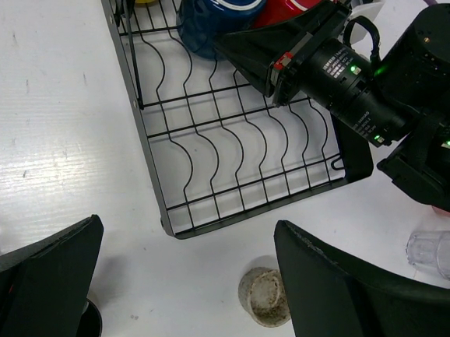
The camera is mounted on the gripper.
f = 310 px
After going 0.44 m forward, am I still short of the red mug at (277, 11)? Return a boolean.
False
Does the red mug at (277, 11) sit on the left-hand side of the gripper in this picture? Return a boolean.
False
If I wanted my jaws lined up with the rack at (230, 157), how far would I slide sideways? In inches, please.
Right by 1.8 in
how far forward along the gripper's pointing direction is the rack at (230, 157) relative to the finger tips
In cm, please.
Roughly 21.7 cm
